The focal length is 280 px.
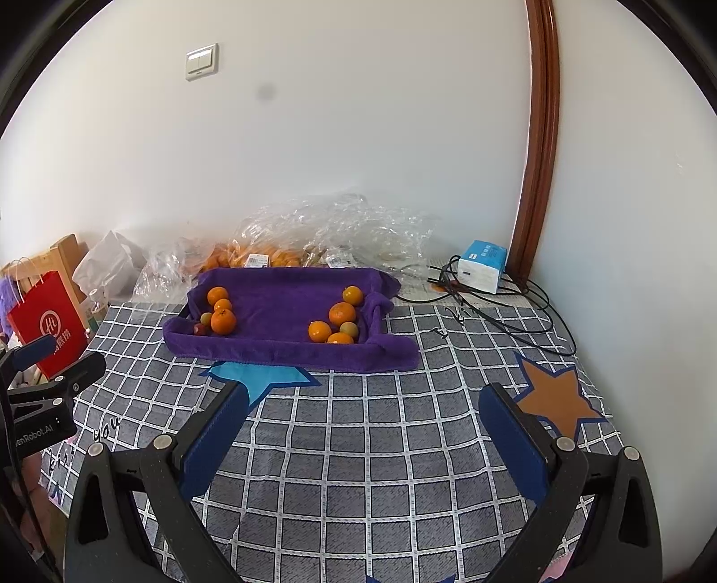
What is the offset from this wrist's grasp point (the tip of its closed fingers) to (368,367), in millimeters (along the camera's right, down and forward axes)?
(4, 45, 227)

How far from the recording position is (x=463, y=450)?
0.26 meters

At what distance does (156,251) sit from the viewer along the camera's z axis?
0.49m

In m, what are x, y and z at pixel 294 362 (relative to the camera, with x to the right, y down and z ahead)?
(-0.094, 0.077, 0.358)

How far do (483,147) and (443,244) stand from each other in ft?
0.88

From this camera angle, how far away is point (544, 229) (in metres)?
0.56

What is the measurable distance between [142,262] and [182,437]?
87.2cm

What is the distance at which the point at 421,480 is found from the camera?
0.762ft

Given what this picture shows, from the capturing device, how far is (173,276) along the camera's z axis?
18.79 inches

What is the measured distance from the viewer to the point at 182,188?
21.90 inches

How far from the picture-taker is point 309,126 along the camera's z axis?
507 millimetres

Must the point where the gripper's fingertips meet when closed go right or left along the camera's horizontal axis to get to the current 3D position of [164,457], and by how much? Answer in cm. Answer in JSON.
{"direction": "left", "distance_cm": 5.8}

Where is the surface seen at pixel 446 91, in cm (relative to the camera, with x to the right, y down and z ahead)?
(18.3, -47.5, 45.9)

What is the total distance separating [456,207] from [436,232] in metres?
0.08

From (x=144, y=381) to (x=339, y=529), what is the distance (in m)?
0.34

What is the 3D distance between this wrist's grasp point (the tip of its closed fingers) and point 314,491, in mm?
179

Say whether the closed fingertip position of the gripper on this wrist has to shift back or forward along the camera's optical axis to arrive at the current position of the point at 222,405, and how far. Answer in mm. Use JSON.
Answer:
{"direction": "back", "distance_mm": 43}

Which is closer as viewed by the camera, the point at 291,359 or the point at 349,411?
the point at 349,411

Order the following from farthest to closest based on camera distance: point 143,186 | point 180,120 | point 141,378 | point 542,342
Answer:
point 143,186 → point 180,120 → point 542,342 → point 141,378

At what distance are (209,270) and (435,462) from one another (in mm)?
522

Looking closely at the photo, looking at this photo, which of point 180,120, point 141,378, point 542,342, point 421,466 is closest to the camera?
point 421,466

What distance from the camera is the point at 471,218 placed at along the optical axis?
625 millimetres

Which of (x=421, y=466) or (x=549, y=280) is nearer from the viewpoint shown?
(x=421, y=466)

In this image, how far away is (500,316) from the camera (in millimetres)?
466

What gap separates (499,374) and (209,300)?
1.617 ft

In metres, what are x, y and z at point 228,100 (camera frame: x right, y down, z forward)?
(-0.314, -0.475, 0.451)

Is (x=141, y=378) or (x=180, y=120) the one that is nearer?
(x=141, y=378)
